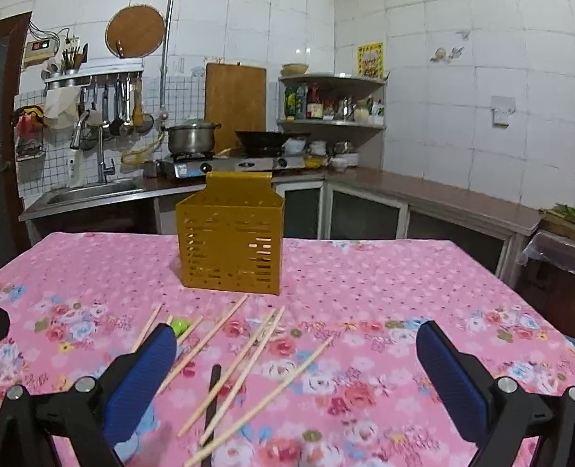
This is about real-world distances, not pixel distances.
Operator: How far is the spot at (424, 56) to the spot at (145, 216)?
Robot: approximately 6.1 ft
Operator: Verify: the spot at (424, 56) has smaller depth from the camera than the spot at (145, 216).
Robot: no
Operator: Range to the spot at (417, 393)?
Robot: approximately 0.8 ft
Operator: From the camera, how far is the spot at (157, 137)?
Robot: approximately 5.1 ft
Operator: distance camera the spot at (505, 210)
Robot: approximately 3.3 ft
Operator: Estimate the true distance between the spot at (417, 393) and the spot at (445, 56).
Robot: approximately 6.1 ft
